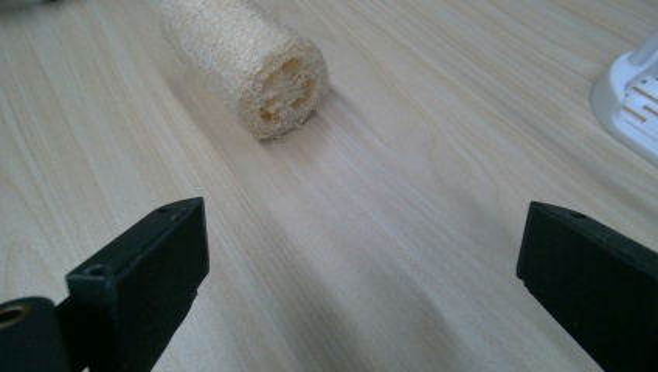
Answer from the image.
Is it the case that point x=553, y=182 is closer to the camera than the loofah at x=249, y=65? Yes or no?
No

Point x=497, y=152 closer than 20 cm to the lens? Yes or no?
Yes

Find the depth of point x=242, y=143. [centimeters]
17.0 cm from the camera.

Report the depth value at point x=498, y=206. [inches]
That's 5.9 in.

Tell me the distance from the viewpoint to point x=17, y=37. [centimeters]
Depth: 21.5 cm.

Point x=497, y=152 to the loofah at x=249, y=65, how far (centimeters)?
It comes to 12.3 cm.

